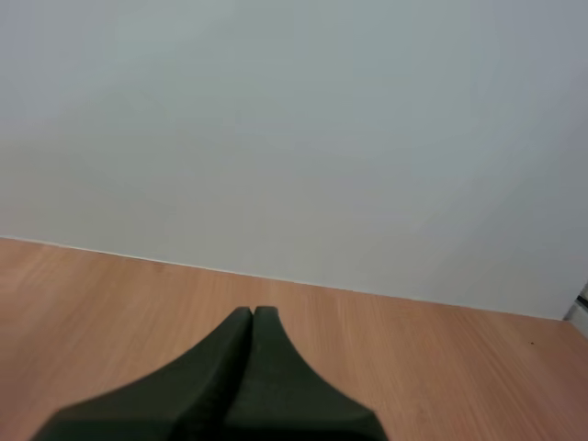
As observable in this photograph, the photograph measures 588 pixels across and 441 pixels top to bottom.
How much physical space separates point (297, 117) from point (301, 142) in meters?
0.026

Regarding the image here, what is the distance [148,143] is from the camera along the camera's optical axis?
361 mm

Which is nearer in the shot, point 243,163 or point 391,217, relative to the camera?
point 243,163

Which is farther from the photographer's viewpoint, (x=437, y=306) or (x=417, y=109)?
(x=437, y=306)

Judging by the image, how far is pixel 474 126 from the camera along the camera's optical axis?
360mm

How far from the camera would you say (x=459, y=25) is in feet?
1.044

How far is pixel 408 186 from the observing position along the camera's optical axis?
389 millimetres

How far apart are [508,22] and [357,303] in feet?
1.062

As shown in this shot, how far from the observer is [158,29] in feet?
1.030

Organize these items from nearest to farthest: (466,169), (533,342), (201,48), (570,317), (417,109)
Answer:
(201,48), (417,109), (466,169), (533,342), (570,317)

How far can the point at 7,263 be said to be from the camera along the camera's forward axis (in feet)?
1.211

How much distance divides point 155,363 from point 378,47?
1.129ft

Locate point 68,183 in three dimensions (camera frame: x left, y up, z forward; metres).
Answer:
(0.244, 0.044, 0.379)

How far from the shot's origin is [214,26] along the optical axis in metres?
0.314

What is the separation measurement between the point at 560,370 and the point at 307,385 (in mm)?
468

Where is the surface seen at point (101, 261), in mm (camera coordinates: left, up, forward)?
(222, -43, 404)

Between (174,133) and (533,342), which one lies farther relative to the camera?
(533,342)

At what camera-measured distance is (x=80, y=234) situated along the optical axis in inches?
16.06

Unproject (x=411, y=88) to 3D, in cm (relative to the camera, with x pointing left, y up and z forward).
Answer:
(-11.1, 13.1, 34.2)

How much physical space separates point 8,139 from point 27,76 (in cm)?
7.0

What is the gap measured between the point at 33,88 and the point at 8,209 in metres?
0.145

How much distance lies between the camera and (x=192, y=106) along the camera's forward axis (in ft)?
1.130

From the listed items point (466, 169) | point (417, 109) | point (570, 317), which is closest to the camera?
point (417, 109)
